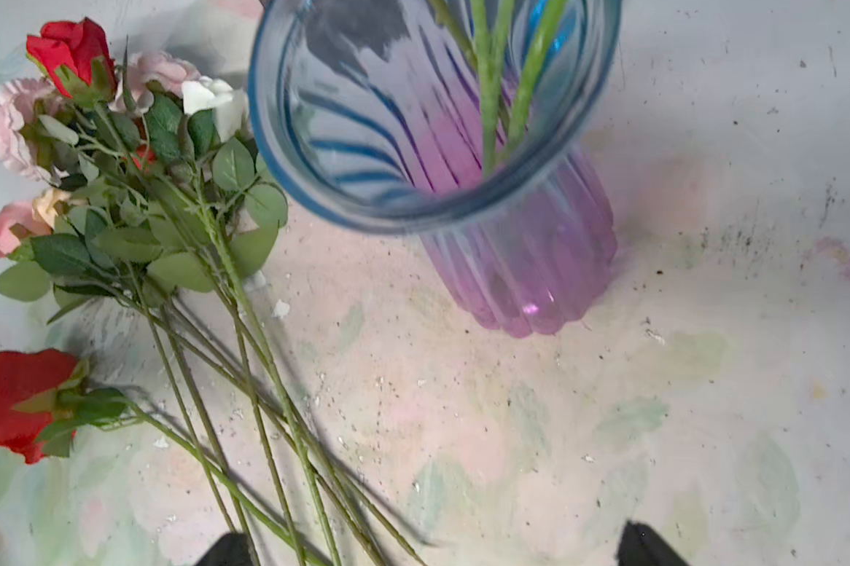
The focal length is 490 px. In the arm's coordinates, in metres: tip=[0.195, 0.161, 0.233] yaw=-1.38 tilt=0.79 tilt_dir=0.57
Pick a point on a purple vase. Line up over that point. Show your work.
Purple vase: pixel (337, 17)
Going straight down, the gripper lands at: (556, 455)
Error right in the picture ~ -0.033 m
Error up in the picture ~ 0.135 m
Picture right, in the arm's axes = (cos(yaw), sin(yaw)) = (cos(-1.38), sin(-1.38)) = (0.190, -0.982)
Picture up, in the arm's axes = (-sin(yaw), cos(yaw)) = (0.982, 0.190)
Move = error right * picture right + error up * picture up = -0.033 * (0.190, -0.982) + 0.135 * (0.982, 0.190) = (0.126, 0.058) m
New position = tip + move = (0.195, 0.161) + (0.126, 0.058) = (0.321, 0.219) m
Distance to move = sqrt(0.126**2 + 0.058**2) = 0.139 m
Already lined up (within 0.02 m)? 0.139 >= 0.02, so no
